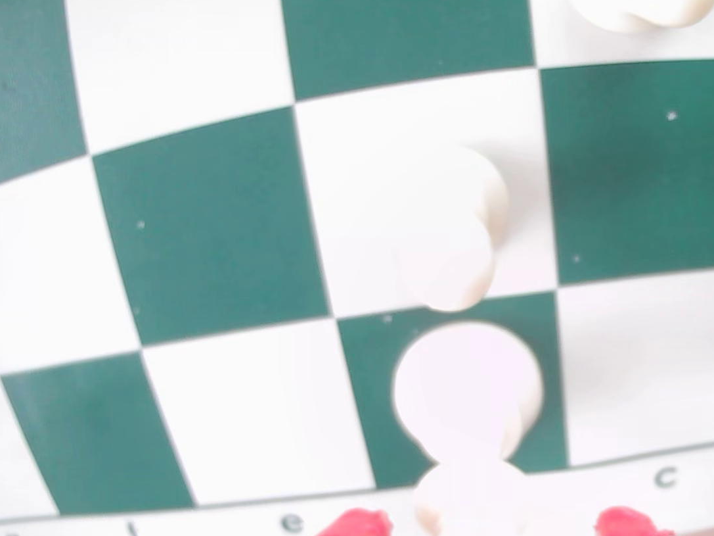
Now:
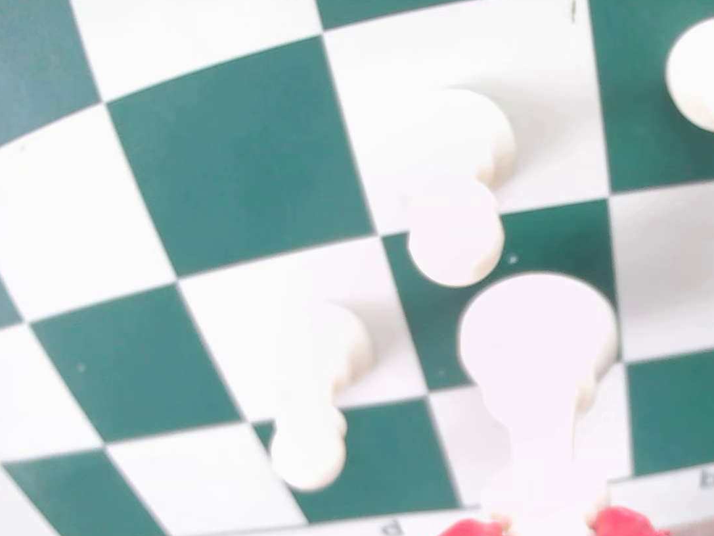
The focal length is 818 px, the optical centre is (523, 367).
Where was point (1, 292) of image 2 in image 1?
[72, 114]
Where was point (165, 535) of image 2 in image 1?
[187, 501]
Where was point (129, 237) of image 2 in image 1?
[252, 45]
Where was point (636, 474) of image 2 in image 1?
out of view
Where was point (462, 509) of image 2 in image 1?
[565, 472]
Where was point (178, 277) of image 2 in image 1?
[297, 102]
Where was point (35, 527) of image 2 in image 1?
[27, 482]
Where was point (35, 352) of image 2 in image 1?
[88, 202]
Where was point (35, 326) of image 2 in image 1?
[99, 163]
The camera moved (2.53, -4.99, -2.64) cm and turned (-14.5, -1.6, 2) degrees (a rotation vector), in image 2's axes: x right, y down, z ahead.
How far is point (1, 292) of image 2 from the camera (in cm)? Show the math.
In image 1: (72, 114)
Lens distortion: too large to triangulate
Depth ~ 12.1 cm
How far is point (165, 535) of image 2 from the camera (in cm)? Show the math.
In image 1: (187, 501)
Lens distortion: too large to triangulate
Depth ~ 17.6 cm
